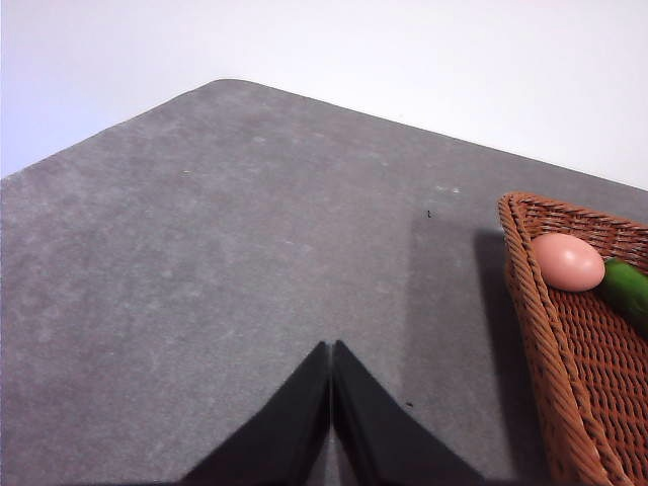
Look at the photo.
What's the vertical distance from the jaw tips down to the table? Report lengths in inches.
4.7
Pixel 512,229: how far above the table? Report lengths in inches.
2.5
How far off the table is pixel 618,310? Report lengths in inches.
0.7
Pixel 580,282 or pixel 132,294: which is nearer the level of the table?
pixel 132,294
